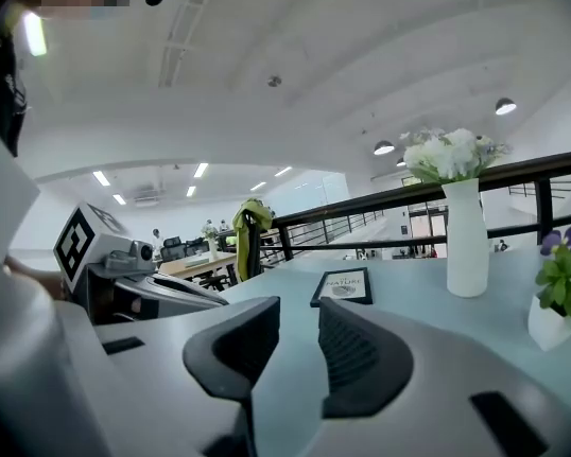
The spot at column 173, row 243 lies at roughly 2.45m from the camera.
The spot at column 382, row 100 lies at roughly 2.71m from the camera.
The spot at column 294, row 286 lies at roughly 0.53m from the camera.
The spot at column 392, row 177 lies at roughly 5.07m from the camera.
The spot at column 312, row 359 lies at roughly 0.22m from the camera.
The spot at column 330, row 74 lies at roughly 2.15m from the camera.
